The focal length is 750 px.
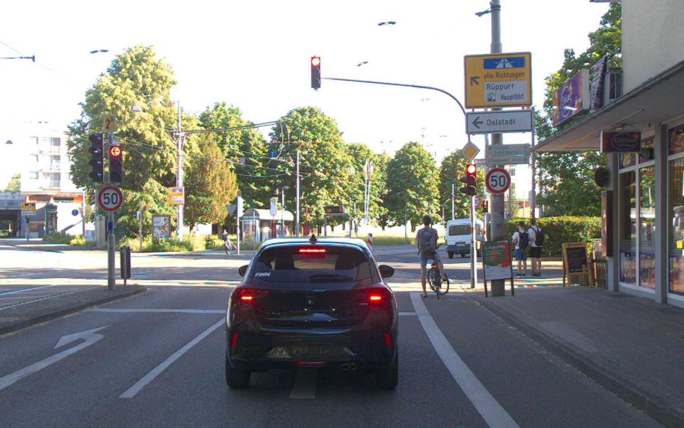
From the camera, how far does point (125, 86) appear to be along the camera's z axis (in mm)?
56743

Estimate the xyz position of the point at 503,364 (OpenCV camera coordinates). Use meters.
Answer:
(1.89, 1.68, 8.76)

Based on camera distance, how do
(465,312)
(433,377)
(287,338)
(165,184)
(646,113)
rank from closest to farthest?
(287,338) < (433,377) < (646,113) < (465,312) < (165,184)

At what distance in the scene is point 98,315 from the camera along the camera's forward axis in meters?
13.5

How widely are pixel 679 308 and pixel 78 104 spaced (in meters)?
52.1

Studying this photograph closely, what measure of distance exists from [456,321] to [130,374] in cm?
642

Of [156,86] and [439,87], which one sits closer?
[439,87]

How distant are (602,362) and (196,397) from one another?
4.39 m

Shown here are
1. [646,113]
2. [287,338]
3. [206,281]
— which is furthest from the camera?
[206,281]

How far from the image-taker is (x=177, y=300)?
16.1m

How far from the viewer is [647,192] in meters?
15.0

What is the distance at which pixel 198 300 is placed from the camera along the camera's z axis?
1620 centimetres

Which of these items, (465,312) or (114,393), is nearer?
(114,393)

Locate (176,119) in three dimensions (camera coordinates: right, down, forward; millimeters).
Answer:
(-13099, -7112, 59815)

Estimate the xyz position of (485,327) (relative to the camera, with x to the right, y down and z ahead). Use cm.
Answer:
(231, 174, 1202)

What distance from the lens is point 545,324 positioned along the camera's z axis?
11374 mm

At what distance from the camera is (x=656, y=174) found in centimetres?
1397

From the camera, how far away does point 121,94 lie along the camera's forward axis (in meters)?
59.4

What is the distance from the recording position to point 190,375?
791 cm

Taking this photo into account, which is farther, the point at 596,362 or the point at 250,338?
the point at 596,362

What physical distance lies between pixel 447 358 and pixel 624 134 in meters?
6.96

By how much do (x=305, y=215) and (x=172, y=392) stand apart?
6837cm

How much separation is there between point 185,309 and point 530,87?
9185 mm
